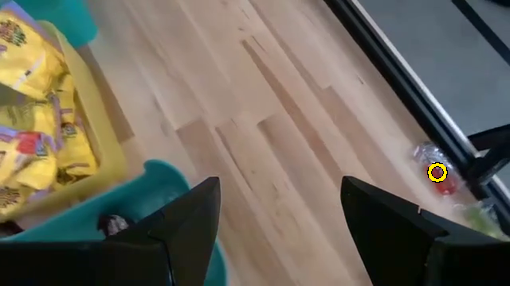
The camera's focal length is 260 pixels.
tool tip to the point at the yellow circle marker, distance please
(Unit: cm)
Approx. 29.8 cm
